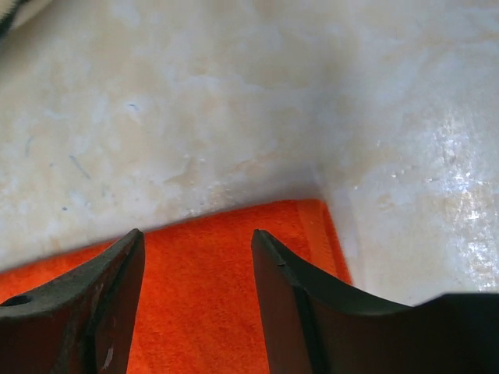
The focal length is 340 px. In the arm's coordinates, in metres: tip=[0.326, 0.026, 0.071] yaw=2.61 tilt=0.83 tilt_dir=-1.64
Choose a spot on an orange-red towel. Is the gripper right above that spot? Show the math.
Orange-red towel: pixel (198, 335)
Where the gripper would land: (242, 212)
Offset right in the picture ≈ -0.031 m
Offset up in the picture ≈ -0.088 m
Picture right, in the arm's axes = (cos(yaw), sin(yaw)) = (cos(2.61), sin(2.61)) = (-0.862, 0.507)
Picture up, in the arm's axes = (-sin(yaw), cos(yaw)) = (-0.507, -0.862)
Move = offset right × picture right + offset up × picture up = -0.031 × (-0.862, 0.507) + (-0.088) × (-0.507, -0.862) = (0.071, 0.060) m
Target = tip + move = (0.326, 0.026) + (0.071, 0.060) = (0.397, 0.086) m
Distance to move = √(0.071² + 0.060²) = 0.093 m
Lined up (within 0.02 m)? 0.093 ≥ 0.02, so no
